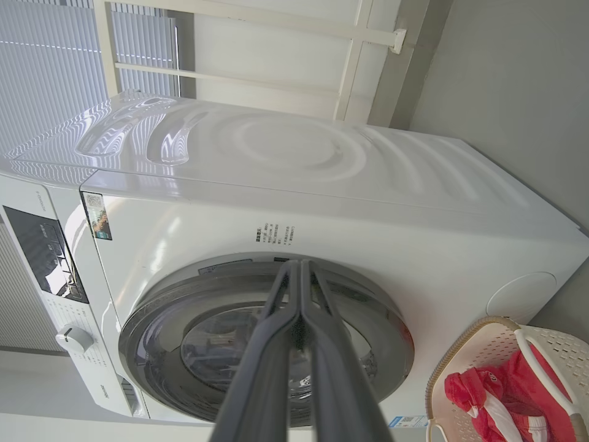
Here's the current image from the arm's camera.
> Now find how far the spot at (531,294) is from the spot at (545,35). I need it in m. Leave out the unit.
0.545
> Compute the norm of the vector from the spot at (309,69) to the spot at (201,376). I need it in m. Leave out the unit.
1.191
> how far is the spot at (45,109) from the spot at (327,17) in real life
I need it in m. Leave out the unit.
1.257
